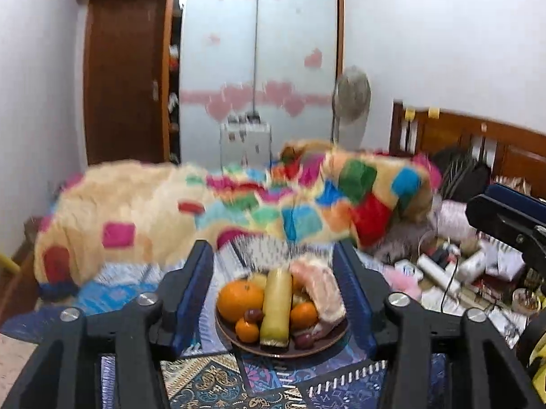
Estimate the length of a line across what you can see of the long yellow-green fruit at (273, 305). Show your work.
True span ≈ 3.6 cm
Endpoints: (262, 305), (291, 307)
Span in the image = √((291 - 262)² + (307 - 305)²) = 29 px
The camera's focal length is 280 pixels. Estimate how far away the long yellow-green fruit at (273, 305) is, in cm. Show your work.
Depth = focal length · true span / span in the image = 280 · 3.6 / 29 = 34.8 cm
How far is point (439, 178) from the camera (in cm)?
122.1
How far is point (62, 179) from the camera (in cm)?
192.1
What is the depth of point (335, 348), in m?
0.305
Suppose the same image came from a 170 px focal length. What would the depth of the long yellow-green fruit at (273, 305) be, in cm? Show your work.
Depth = focal length · true span / span in the image = 170 · 3.6 / 29 = 21.1 cm
